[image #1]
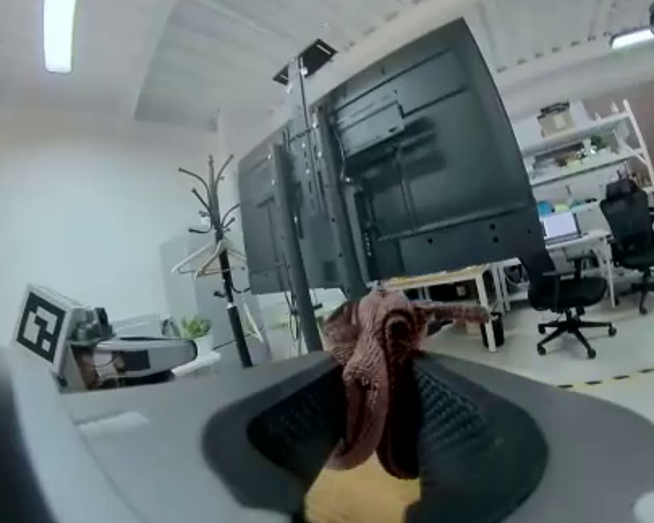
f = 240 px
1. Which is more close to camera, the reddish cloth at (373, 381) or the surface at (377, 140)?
the reddish cloth at (373, 381)
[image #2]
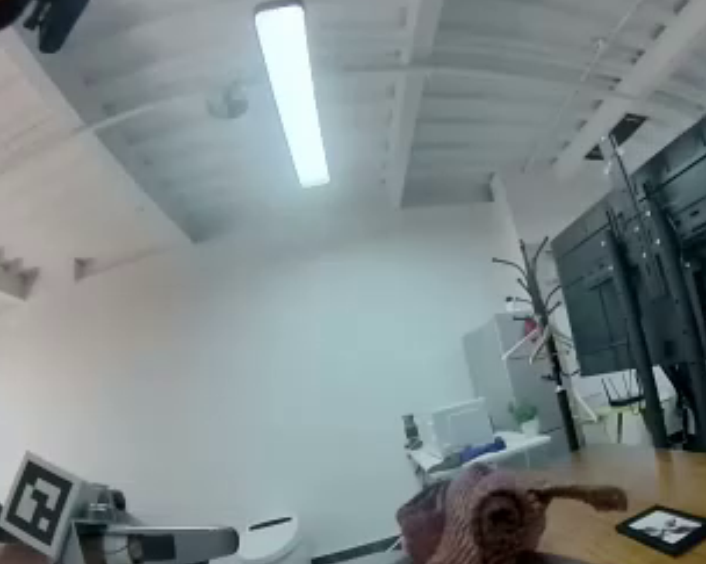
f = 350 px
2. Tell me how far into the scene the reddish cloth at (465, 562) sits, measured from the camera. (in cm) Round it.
7 cm
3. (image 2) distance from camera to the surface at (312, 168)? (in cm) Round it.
224 cm
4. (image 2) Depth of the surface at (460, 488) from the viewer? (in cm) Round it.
9 cm
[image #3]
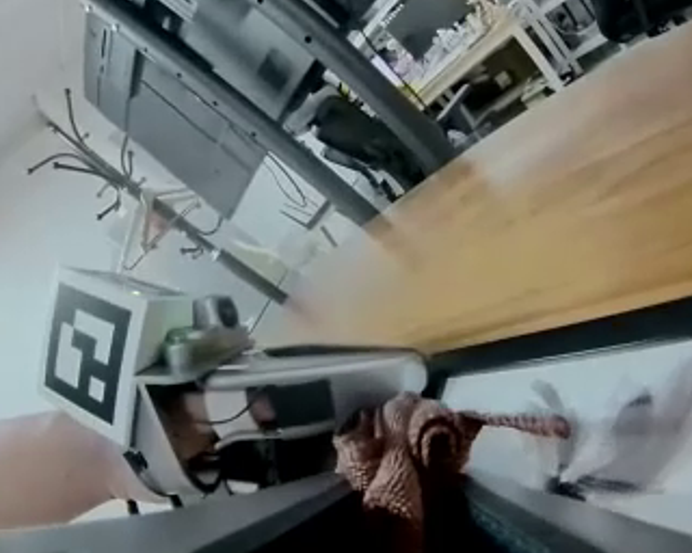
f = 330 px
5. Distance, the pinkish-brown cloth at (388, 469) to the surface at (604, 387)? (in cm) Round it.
8 cm
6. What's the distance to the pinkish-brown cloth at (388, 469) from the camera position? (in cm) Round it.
9 cm
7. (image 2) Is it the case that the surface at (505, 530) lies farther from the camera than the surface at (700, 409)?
no
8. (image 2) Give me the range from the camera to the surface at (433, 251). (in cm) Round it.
306 cm
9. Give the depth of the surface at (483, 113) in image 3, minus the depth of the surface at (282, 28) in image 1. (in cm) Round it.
123 cm
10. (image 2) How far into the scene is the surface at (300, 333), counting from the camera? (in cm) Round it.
282 cm
